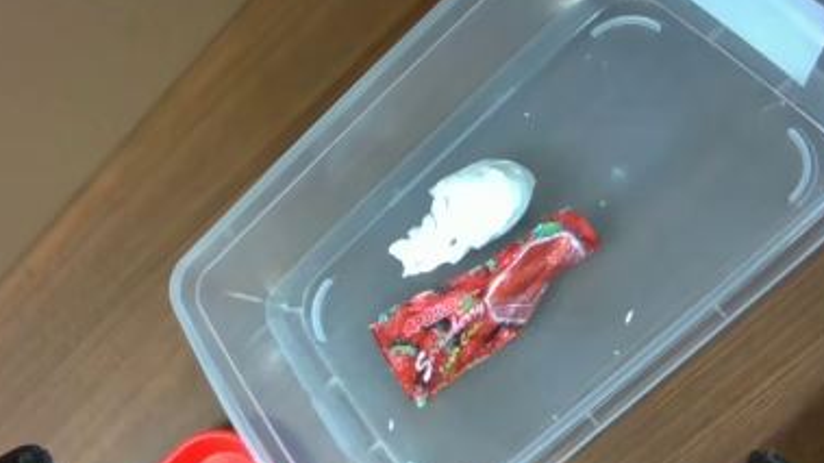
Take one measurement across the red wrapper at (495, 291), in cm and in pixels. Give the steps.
Physical size ≈ 13.5 cm
Opposite edges: (391, 368), (587, 225)
Apparent size = √((587 − 391)² + (368 − 225)²) = 243 px
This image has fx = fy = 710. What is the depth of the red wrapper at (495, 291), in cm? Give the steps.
Distance = focal length × physical size ÷ apparent size = 710 × 13.5 ÷ 243 = 39.4 cm
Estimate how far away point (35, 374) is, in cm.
52.3
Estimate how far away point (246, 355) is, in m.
0.40
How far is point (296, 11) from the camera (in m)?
0.51
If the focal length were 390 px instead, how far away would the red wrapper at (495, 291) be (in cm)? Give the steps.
Distance = focal length × physical size ÷ apparent size = 390 × 13.5 ÷ 243 = 21.7 cm
